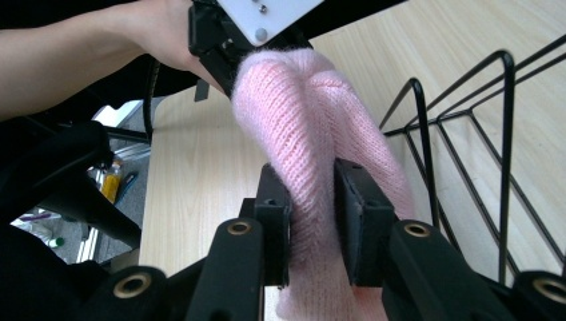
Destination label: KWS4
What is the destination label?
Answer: The destination label is KWS4.
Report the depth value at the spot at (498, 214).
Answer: Somewhere near 239 millimetres.
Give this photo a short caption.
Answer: Gripper holding a pink knitted item
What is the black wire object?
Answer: A wire rack or basket
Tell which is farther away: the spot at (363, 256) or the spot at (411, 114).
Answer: Looks like the spot at (411, 114).
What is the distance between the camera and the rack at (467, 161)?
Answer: I'd say 268 millimetres.
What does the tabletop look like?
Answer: Light wood grain
